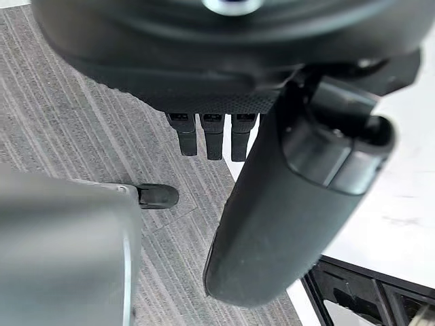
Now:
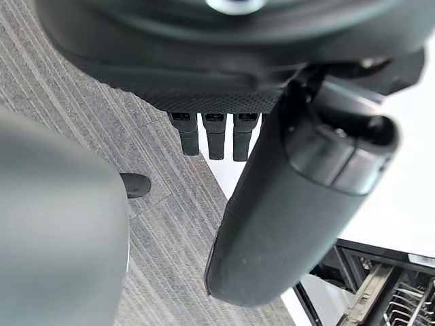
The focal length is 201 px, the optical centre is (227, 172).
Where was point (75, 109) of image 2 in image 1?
[114, 120]
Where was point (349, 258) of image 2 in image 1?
[389, 295]
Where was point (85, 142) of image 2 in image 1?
[122, 152]
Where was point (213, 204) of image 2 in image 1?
hidden
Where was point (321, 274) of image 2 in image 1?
[353, 306]
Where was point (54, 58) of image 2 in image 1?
hidden
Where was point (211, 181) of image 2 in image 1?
hidden
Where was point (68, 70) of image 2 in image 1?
hidden
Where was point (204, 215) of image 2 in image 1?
hidden
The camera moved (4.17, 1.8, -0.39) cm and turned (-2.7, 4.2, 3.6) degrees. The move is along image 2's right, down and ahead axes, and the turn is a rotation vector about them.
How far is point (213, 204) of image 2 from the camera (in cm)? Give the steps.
In image 1: hidden, so can't triangulate
Depth ≈ 70.1 cm
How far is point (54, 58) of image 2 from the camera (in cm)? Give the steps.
In image 1: hidden, so can't triangulate
Depth ≈ 51.8 cm
